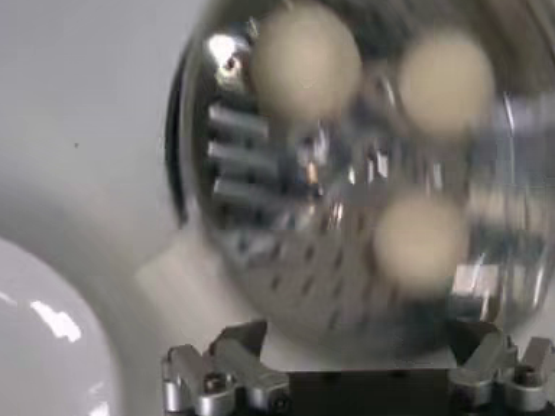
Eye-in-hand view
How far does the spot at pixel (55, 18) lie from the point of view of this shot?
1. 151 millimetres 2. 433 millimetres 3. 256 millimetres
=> 2. 433 millimetres
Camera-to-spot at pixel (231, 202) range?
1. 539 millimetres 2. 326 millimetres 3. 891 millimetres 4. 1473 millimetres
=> 2. 326 millimetres
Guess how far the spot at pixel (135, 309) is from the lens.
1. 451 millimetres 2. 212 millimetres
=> 1. 451 millimetres
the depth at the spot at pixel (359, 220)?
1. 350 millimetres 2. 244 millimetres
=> 1. 350 millimetres
